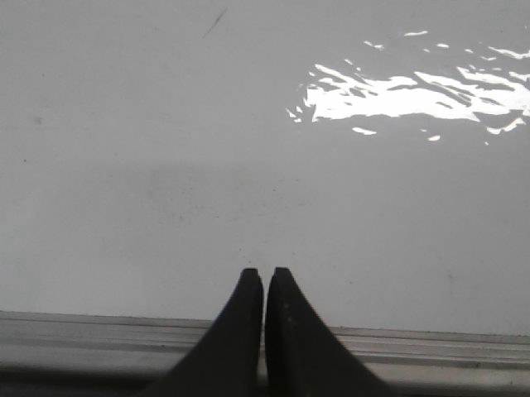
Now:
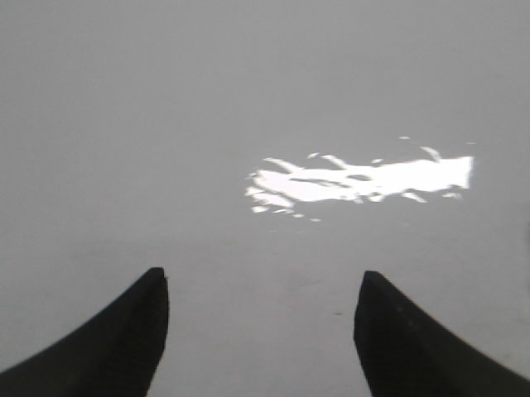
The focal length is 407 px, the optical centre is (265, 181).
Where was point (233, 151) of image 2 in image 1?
out of view
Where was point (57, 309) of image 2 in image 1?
[143, 33]
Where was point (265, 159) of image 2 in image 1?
out of view
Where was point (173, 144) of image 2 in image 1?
out of view
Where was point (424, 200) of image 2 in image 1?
out of view
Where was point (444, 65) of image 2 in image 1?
out of view
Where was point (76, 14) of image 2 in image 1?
out of view
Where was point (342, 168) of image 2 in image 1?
out of view
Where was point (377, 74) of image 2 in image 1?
out of view
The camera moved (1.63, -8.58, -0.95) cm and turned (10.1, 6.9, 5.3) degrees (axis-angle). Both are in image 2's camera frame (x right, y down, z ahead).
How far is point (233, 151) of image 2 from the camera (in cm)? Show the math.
Match in image 1: out of view, so can't triangulate
Estimated depth ≈ 21.9 cm
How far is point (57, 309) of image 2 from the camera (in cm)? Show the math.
Match in image 1: (143, 33)
Lens distortion: small
With the camera's turn undone = (143, 33) rotated by (-10.1, -6.9, -5.3) degrees = (84, 119)
Shift in y = 119 − 309 = -190 px
Pixels from centre = 119 − 181 = -62 px
Depth = (focal length × move down − pixels from centre × move ahead) / shift = (407 × (-8.58) − (-62) × (-0.95)) / (-190) = (-3492.06 − 58.9) / (-190) = -3550.96 / (-190) = 18.7 cm
